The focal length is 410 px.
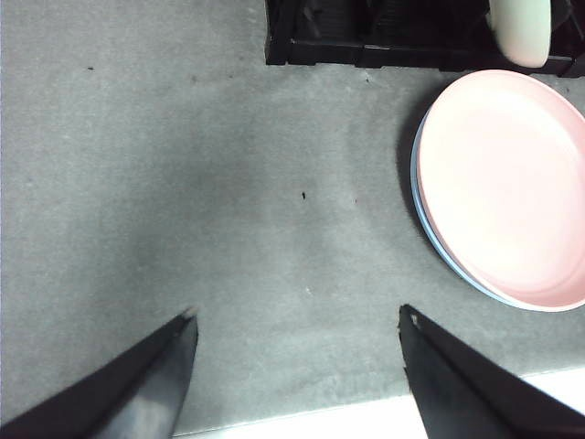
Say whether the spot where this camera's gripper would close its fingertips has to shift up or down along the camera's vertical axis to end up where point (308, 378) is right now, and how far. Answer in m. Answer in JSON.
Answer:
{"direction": "down", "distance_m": 0.080}

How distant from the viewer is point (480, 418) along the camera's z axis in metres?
0.077

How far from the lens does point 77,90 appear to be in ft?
0.977

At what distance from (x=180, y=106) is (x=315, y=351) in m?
0.206

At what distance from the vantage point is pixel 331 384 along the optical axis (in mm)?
291

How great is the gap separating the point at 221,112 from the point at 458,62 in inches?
8.56

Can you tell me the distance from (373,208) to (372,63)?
0.419 ft

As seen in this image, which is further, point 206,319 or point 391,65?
point 391,65

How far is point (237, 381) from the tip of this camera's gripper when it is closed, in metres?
0.177

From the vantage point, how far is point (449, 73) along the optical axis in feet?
1.260

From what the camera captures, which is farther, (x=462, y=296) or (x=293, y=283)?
(x=462, y=296)

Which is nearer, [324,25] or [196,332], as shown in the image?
[196,332]

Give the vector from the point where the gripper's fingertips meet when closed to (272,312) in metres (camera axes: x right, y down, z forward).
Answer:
(-0.020, 0.036, 0.170)

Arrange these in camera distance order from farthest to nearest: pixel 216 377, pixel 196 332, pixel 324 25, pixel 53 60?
pixel 324 25
pixel 53 60
pixel 216 377
pixel 196 332

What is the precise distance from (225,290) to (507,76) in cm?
29.6

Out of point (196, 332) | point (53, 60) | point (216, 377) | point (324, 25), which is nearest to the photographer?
point (196, 332)

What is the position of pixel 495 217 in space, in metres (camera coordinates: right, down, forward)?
(0.167, -0.002, 0.354)

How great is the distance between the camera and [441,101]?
34.0 centimetres

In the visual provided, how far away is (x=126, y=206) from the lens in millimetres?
287

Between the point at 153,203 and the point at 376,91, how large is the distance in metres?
0.207

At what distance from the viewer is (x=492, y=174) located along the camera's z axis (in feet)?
1.202

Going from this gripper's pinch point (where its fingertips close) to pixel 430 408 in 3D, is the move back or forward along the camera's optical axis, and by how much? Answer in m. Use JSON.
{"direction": "back", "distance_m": 0.023}

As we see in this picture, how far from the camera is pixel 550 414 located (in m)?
0.070

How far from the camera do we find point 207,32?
33.4 centimetres

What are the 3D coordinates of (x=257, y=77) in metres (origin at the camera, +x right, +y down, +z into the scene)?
(-0.034, -0.115, 0.334)

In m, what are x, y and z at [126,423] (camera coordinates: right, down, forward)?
(-0.034, 0.040, 0.083)

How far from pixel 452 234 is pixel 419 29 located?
7.37 inches
